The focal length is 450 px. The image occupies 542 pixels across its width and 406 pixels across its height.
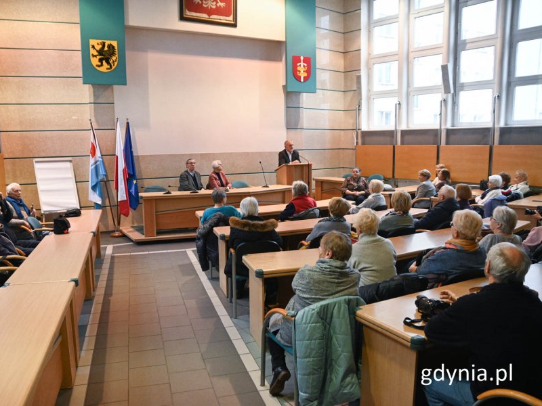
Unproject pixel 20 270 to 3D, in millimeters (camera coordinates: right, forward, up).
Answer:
(-2002, 3511, -539)

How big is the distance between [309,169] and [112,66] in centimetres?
407

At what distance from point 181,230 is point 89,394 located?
5056 millimetres

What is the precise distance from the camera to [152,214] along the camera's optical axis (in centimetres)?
743

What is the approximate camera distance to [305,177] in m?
8.75

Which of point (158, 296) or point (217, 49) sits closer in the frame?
point (158, 296)

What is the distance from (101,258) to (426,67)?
25.6ft

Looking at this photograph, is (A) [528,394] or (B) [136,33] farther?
(B) [136,33]

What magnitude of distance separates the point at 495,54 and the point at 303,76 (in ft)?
12.4

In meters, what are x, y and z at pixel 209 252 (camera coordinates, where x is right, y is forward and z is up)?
(-0.72, 5.21, -0.58)

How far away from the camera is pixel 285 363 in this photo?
315 centimetres

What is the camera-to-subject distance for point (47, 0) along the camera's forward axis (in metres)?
7.55

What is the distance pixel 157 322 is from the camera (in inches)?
169

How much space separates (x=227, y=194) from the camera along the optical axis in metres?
7.68

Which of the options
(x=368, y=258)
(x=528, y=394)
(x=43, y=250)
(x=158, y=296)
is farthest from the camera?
(x=158, y=296)

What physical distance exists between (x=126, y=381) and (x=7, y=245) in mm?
2245

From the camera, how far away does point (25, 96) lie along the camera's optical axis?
25.0ft

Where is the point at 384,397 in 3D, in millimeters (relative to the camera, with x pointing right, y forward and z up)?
(614, 2432, -1055)

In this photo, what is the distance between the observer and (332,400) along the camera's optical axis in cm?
247

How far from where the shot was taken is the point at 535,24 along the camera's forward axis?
26.8 ft

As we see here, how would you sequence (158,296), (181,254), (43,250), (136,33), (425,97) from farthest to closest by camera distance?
(425,97) > (136,33) > (181,254) > (158,296) > (43,250)

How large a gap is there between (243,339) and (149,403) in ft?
3.72

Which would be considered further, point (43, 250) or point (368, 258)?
point (43, 250)
